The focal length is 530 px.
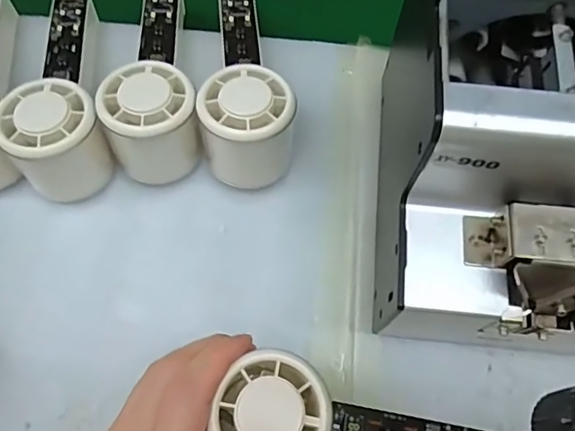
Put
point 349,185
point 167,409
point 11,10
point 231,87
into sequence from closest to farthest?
point 167,409 → point 231,87 → point 349,185 → point 11,10

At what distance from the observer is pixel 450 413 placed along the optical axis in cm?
29.8

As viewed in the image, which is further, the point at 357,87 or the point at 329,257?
the point at 357,87

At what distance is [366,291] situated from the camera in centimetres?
31.7

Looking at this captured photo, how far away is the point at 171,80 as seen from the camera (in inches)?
12.52

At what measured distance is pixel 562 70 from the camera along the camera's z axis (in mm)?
228

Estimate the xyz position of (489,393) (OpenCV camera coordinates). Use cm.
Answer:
(11.4, 10.0, 29.9)

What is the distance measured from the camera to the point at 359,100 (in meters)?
0.369

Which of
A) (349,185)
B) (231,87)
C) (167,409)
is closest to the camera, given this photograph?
(167,409)

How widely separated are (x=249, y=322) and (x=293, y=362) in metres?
0.073

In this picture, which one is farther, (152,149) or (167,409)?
(152,149)

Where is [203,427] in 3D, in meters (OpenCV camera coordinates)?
(-0.037, 0.093, 0.233)

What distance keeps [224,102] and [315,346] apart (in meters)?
0.151

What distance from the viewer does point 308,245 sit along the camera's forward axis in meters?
0.334

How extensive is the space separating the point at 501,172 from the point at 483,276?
50mm

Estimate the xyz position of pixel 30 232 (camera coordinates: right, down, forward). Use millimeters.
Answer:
(-165, 11, 341)

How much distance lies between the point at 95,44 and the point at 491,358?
34.5 cm

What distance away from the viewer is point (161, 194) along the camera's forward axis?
1.145ft

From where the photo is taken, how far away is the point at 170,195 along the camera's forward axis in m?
0.348

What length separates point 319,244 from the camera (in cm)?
33.3

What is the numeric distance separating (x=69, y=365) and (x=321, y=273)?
0.159 metres

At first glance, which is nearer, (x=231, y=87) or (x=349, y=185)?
(x=231, y=87)

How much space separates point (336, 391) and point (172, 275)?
0.399 feet
